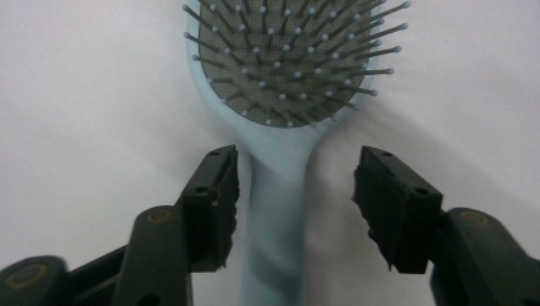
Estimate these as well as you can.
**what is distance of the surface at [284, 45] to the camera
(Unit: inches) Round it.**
3 inches, roughly.

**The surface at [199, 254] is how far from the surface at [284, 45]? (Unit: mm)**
My estimate is 65 millimetres.

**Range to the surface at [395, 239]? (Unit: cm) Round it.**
7 centimetres or so.

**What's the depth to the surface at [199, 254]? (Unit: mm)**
The camera is 70 millimetres from the surface at [199, 254].

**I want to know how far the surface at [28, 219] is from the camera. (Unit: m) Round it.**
Depth: 0.12 metres.

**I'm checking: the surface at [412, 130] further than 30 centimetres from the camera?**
no

